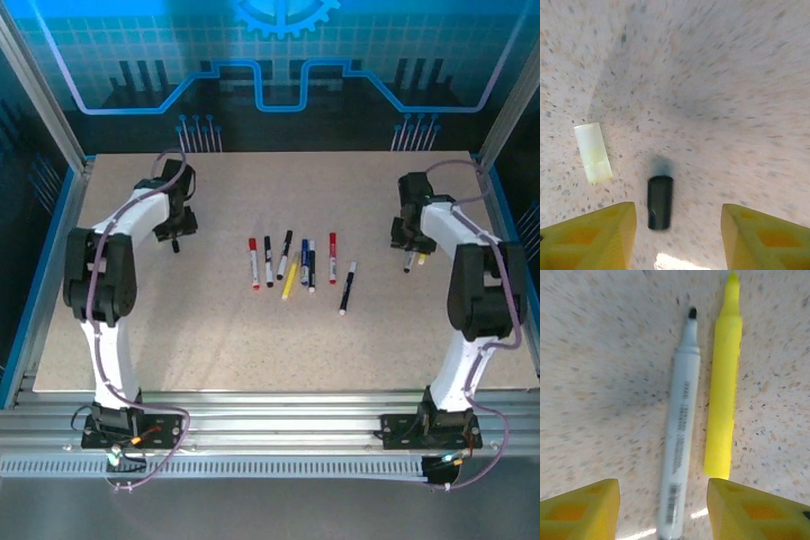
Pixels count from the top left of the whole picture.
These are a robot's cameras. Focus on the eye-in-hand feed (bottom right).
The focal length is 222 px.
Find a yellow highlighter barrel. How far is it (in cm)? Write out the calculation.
Location: (724, 394)
Endpoints: (711, 374), (736, 376)
Size in the image = sqrt((736 - 711)^2 + (376 - 374)^2) = 25 px
Real size: about 1.4 cm
Distance = focal length * real size / size in the image = 222 * 1.4 / 25 = 12.4 cm
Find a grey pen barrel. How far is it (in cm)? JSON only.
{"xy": [679, 445], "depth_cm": 12.4}
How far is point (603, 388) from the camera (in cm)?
13.1
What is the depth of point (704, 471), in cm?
13.4
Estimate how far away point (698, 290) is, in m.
0.132
